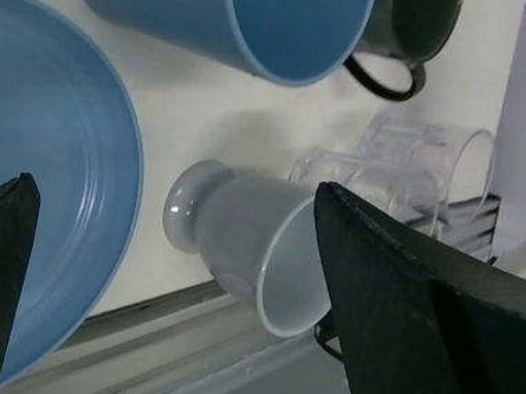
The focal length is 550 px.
Does the handle lie to the right of the gripper in the frame? Yes or no?
Yes

To avoid the mug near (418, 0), does the gripper go right or left?
Left

Direction in the image for moving the handle to the mug? Answer up or down.
Up

If the gripper were moved 10 centimeters forward, would its fingertips pass beyond the mug? Yes or no?
No

